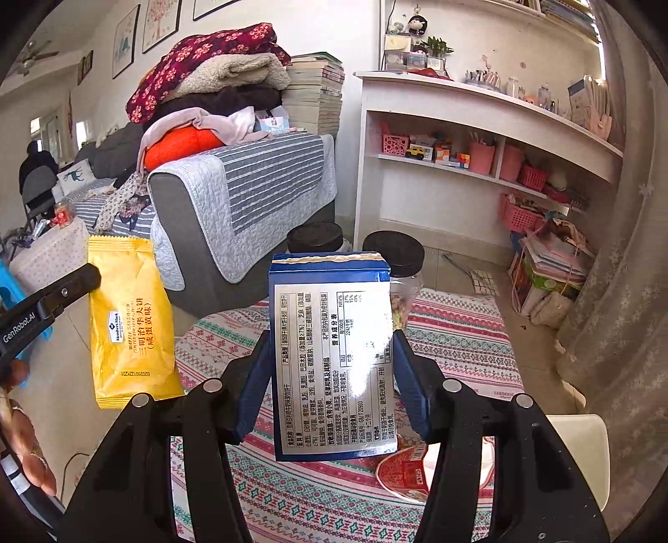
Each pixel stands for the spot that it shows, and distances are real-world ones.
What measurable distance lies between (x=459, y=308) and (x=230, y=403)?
0.51 meters

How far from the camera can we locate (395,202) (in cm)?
119.1

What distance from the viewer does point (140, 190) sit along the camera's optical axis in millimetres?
691

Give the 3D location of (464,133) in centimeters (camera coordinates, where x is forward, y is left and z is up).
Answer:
(84.1, -52.7, 56.5)

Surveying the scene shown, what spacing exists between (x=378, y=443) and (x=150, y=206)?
0.85m

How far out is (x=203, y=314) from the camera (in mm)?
717

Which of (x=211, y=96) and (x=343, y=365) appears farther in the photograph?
(x=211, y=96)

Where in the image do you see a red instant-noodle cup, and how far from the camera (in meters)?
[411, 472], 0.185 meters

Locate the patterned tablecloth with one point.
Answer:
[292,501]

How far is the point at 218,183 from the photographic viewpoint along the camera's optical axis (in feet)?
1.67

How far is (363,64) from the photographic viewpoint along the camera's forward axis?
83.0cm

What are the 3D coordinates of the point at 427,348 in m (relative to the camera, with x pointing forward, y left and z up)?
(0.407, -0.159, -0.130)

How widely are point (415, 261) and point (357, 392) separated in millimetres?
263

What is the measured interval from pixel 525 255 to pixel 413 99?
28.64 inches

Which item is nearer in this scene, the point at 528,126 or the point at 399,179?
the point at 528,126

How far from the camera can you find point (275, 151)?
2.162 ft

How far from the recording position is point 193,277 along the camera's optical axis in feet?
2.02

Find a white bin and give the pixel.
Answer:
(585, 451)

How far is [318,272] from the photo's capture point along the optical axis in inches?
4.57

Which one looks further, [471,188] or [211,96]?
[471,188]
